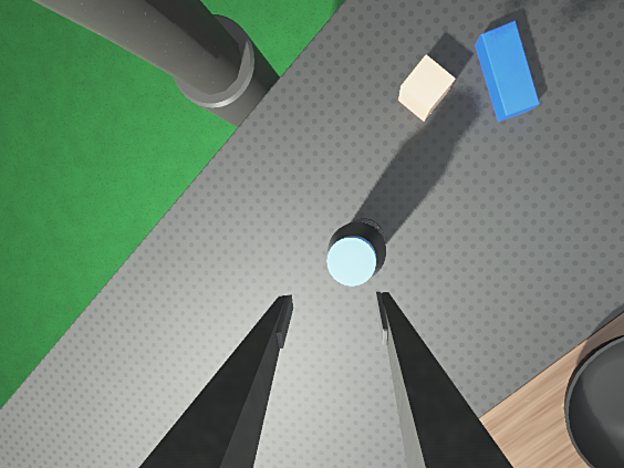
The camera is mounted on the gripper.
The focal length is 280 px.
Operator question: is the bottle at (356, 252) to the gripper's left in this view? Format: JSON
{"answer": false}

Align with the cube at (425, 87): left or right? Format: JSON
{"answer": "right"}

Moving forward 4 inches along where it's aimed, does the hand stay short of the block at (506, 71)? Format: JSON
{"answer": true}

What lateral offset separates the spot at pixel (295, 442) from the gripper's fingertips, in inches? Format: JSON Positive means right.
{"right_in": -2.2}

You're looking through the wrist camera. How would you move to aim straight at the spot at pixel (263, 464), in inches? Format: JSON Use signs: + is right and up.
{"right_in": -3.8, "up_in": -12.8}

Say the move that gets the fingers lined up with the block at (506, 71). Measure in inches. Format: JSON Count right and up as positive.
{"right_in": 6.0, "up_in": 4.1}

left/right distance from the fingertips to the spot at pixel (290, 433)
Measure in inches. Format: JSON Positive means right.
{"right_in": -2.4}

